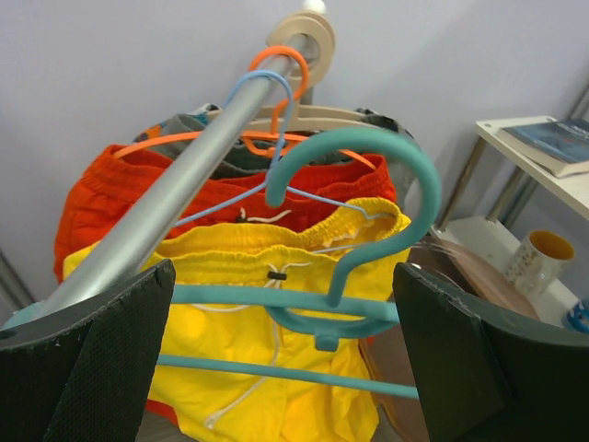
Which one is more distant from the lens: point <73, 258> or point <413, 332>? Point <73, 258>
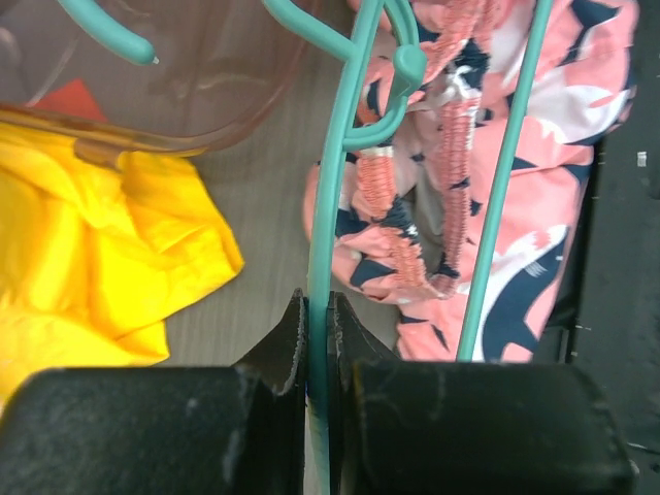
Which one is more distant from the lens: point <306, 121> or point <446, 265>? Point <306, 121>
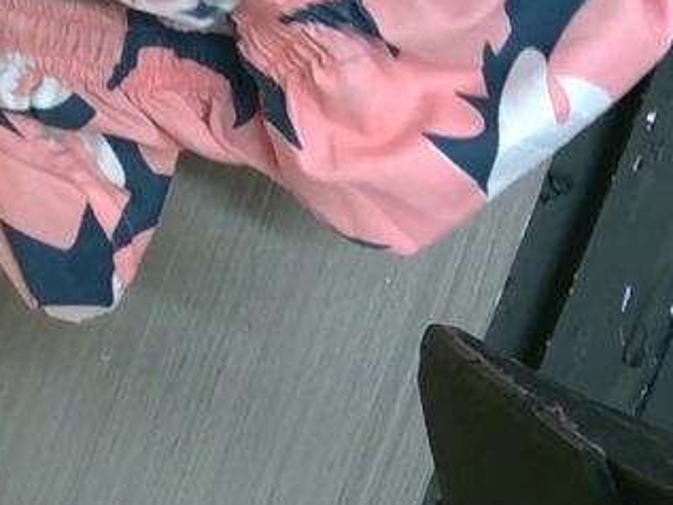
Which one is more distant from the lens: point <179, 30> or point <302, 251>? Point <302, 251>
